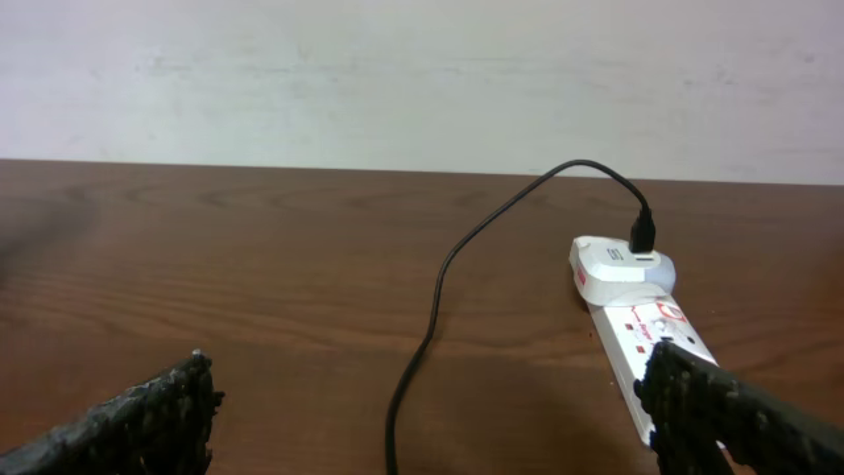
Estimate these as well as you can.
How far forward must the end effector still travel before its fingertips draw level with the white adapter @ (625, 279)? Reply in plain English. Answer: Along the gripper's pointing direction, the white adapter @ (625, 279) lies ahead of the fingertips by 204 mm.
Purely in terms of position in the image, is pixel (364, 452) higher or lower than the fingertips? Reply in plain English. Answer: In the image, pixel (364, 452) appears lower than the fingertips.
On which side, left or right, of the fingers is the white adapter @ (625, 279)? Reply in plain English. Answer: The white adapter @ (625, 279) is positioned to the gripper's right.
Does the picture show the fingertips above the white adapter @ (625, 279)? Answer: No.
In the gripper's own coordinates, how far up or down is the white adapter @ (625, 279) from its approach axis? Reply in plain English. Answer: In the gripper frame, the vertical correction needed to align with the white adapter @ (625, 279) is 89 mm down.
